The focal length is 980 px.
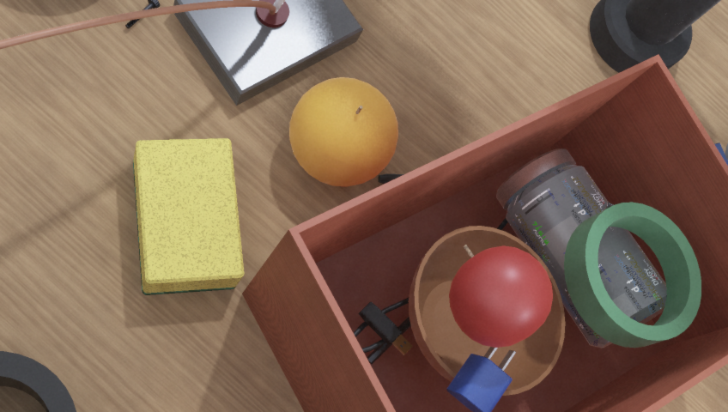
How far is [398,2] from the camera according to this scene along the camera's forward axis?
844 mm

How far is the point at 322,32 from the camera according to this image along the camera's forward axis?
0.785m

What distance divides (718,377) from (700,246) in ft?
0.503

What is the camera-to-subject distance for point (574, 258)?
0.651m

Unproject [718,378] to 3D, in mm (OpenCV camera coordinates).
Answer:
(295, 144, 818)

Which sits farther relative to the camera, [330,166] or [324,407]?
[330,166]

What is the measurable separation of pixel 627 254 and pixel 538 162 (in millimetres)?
91

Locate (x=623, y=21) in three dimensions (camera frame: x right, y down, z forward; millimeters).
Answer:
(227, -161, 860)

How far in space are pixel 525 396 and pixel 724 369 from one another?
0.187m

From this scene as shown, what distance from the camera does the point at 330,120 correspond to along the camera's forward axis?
0.710 m

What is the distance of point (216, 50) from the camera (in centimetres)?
75.5

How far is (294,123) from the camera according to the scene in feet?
2.394

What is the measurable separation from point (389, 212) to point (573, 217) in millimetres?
131

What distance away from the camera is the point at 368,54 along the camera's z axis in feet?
2.690

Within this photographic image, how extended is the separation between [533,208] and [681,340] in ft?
0.621

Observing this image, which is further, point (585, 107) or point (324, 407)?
point (585, 107)

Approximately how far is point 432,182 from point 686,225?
20.6 cm

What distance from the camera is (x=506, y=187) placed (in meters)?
0.726

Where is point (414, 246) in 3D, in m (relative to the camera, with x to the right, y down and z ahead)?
(0.040, 0.032, 0.775)

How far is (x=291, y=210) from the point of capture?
2.490 ft
